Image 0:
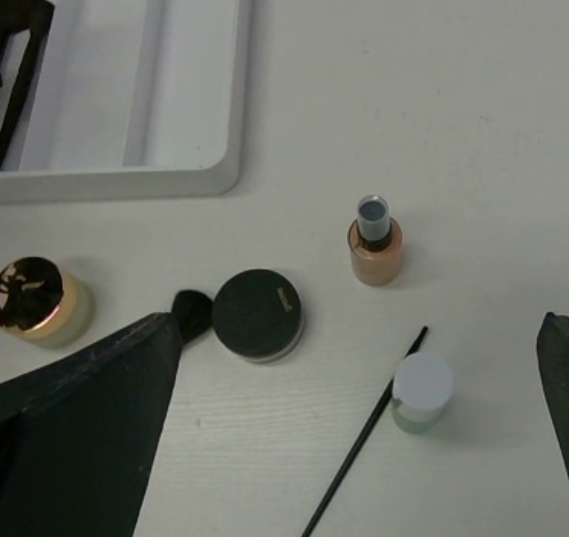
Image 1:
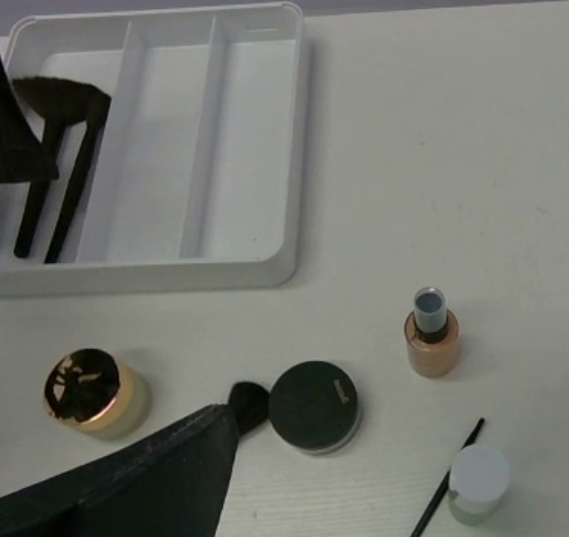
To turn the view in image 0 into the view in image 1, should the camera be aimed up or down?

up

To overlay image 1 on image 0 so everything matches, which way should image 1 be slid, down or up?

up

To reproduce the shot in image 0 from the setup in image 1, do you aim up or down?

down

